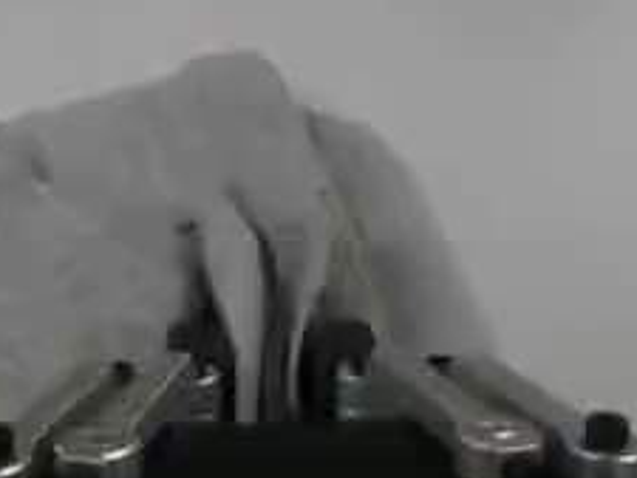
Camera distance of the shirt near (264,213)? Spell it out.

Twenty-four centimetres.

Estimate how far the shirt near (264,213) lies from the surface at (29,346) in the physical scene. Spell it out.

Seven centimetres.

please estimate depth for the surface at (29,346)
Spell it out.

Twenty-two centimetres.

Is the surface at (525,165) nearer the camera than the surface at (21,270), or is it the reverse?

The surface at (21,270).

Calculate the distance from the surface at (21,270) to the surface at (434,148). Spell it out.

Fourteen centimetres.

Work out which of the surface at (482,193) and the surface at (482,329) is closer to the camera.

The surface at (482,329).

